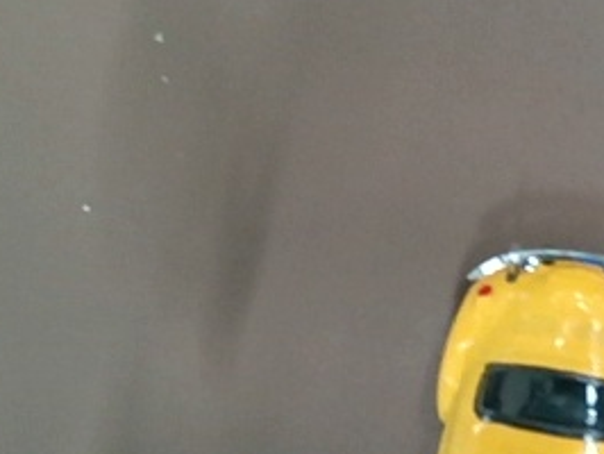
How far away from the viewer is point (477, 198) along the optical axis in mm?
176

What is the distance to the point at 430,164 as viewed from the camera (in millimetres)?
179

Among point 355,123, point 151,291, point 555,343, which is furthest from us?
point 151,291

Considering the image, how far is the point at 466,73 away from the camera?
174mm

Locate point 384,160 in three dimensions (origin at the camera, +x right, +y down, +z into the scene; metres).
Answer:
(0.018, -0.014, 0.182)

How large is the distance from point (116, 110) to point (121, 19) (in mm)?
20

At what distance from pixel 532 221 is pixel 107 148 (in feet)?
0.316

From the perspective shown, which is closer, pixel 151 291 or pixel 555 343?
pixel 555 343

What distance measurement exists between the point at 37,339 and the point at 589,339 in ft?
0.438

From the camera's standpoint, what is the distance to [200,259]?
201 millimetres

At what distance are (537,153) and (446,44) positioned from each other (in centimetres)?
2.8

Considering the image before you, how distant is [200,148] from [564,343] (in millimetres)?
91

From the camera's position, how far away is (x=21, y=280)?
8.66 inches

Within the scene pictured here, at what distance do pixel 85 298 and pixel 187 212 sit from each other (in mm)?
34

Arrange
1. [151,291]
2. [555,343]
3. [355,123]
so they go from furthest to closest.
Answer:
[151,291]
[355,123]
[555,343]

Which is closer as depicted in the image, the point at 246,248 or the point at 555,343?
the point at 555,343

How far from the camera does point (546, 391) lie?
147mm

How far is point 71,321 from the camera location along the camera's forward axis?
21.6cm

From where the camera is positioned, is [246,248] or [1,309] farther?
[1,309]

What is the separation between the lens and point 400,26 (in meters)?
0.178

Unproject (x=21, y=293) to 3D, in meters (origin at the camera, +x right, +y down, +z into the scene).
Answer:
(-0.065, 0.016, 0.220)

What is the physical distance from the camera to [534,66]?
168 mm

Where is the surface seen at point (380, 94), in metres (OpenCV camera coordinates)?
(0.016, -0.027, 0.181)
